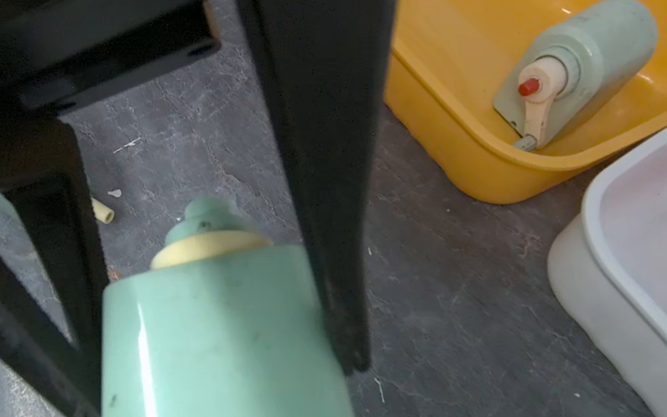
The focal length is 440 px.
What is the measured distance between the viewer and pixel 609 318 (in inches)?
11.52

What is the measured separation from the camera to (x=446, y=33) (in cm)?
45.7

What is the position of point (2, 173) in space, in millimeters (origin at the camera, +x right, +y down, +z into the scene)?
(-68, -7, 79)

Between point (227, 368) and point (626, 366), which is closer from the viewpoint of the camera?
point (227, 368)

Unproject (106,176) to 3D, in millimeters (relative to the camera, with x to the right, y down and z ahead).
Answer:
(-183, -24, 324)

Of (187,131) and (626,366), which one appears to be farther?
(187,131)

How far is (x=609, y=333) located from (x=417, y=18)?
0.303m

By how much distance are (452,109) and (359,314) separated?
25.1 cm

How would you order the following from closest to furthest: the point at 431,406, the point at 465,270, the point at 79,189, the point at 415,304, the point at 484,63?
the point at 79,189, the point at 431,406, the point at 415,304, the point at 465,270, the point at 484,63

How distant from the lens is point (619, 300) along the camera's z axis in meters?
0.280

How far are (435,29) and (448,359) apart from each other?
0.965 feet

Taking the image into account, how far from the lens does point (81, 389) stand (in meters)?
0.083

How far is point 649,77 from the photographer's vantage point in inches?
17.59

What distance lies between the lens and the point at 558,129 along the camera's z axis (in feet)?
1.224

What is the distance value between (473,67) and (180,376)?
414 mm

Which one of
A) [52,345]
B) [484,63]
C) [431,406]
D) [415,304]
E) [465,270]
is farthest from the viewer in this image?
[484,63]

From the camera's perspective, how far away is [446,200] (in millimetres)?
367

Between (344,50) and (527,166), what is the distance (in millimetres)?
266

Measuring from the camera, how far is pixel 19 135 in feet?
0.288

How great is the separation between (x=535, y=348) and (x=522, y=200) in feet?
0.321

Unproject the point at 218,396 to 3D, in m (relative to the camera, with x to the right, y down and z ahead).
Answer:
(-0.022, 0.033, 0.079)

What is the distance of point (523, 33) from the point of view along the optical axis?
18.51 inches

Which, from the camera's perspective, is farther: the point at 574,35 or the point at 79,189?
the point at 574,35
